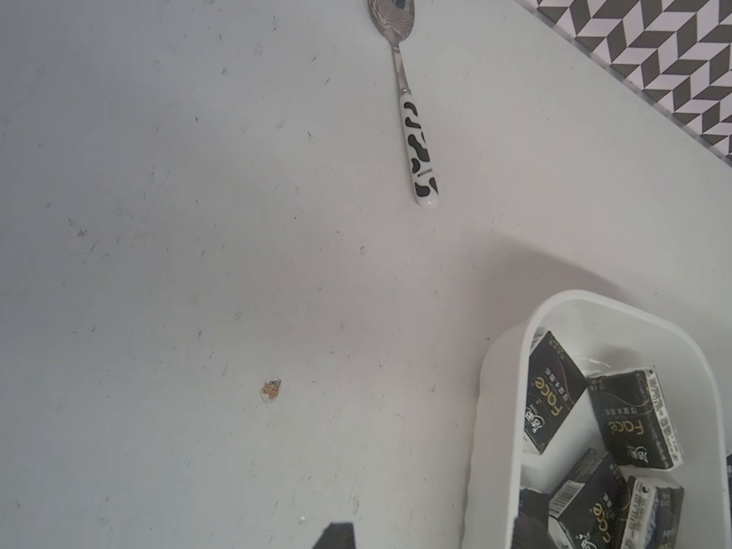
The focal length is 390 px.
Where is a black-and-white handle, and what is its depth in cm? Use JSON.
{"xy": [423, 172], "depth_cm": 28.3}
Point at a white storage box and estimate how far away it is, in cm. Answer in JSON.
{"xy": [610, 335], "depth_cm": 28.5}
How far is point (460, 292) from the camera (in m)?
0.284
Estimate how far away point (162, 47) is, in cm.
23.7
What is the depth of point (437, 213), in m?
0.293
